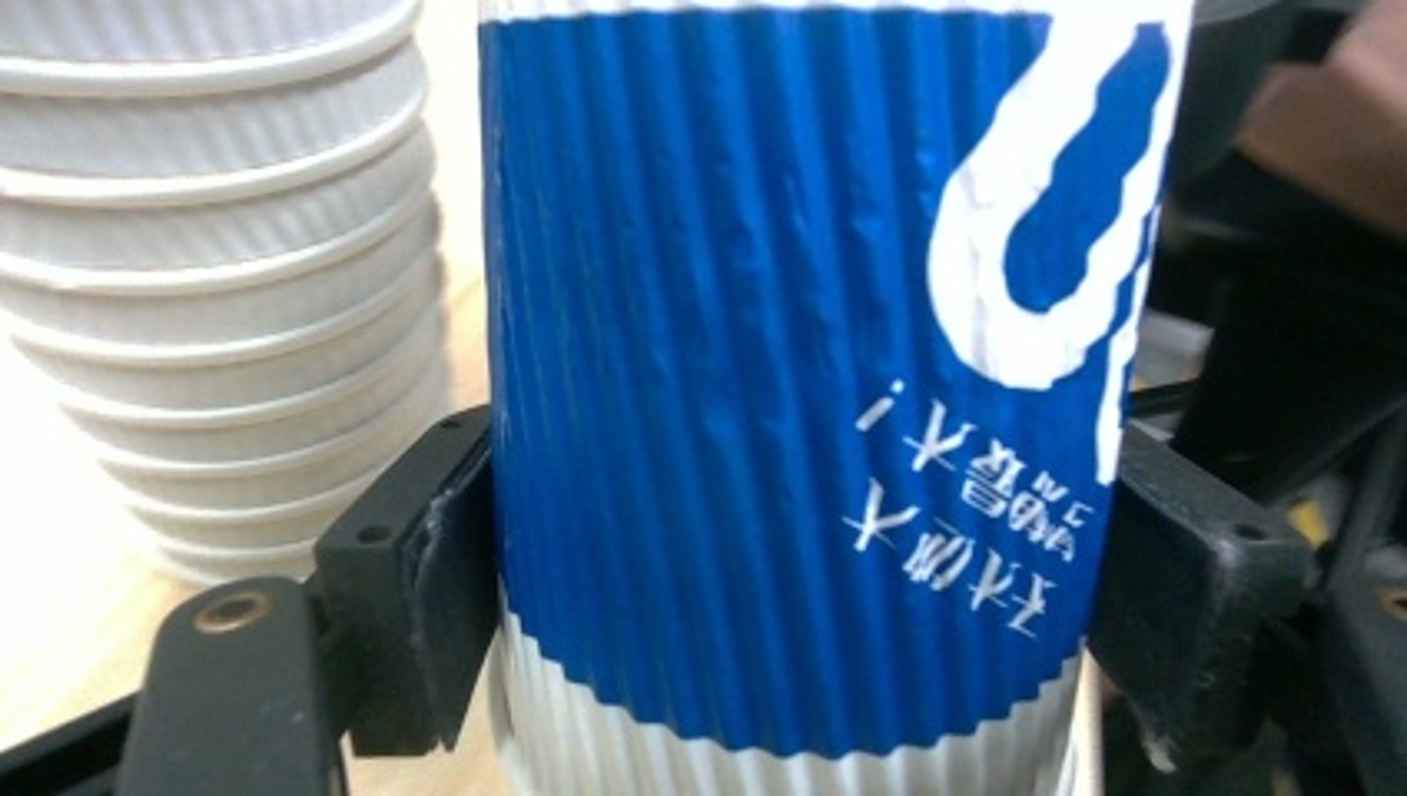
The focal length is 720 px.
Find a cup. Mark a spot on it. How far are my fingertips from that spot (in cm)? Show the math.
Where the fingertips would meet: pixel (765, 446), depth: about 11.4 cm
Cup: pixel (781, 383), depth: about 5.1 cm
Ahead = object depth - fingertip depth = 5.1 - 11.4 = -6.3 cm
Right of the fingertips: about -0.4 cm
Down from the fingertips: about -0.9 cm
Distance = sqrt(ahead^2 + right^2 + down^2) = sqrt((-6.3)^2 + (-0.4)^2 + (-0.9)^2) = 6.4 cm
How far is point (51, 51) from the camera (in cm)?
8.1
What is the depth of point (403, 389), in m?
0.152
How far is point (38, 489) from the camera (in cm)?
17.2
